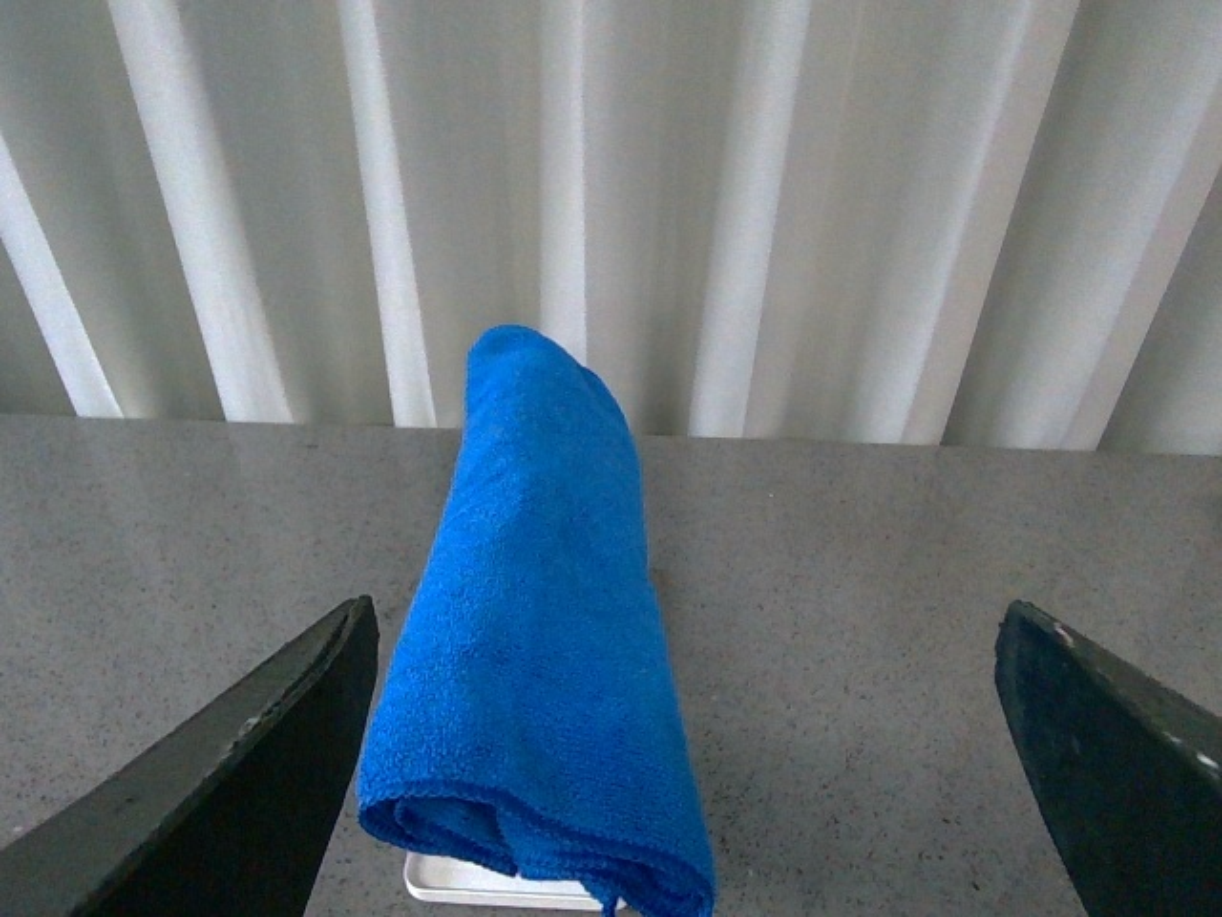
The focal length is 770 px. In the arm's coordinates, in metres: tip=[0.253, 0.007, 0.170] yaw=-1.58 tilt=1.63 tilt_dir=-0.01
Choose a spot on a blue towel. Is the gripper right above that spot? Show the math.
Blue towel: at (527, 749)
Spot straight below the gripper: below the image
Gap right in the image ≈ -0.032 m
Gap up in the image ≈ 0.091 m
Image right, in the arm's axes = (cos(yaw), sin(yaw)) = (cos(-1.58), sin(-1.58)) = (-0.009, -1.000)
Image up, in the arm's axes = (-sin(yaw), cos(yaw)) = (1.000, -0.009)
Move = gap right * image right + gap up * image up = -0.032 * (-0.009, -1.000) + 0.091 * (1.000, -0.009) = (0.091, 0.031) m
Target = tip + move = (0.253, 0.007) + (0.091, 0.031) = (0.344, 0.038) m
Distance to move = sqrt(0.091^2 + 0.031^2) = 0.096 m
Lined up (within 0.02 m)? 0.096 >= 0.02, so no
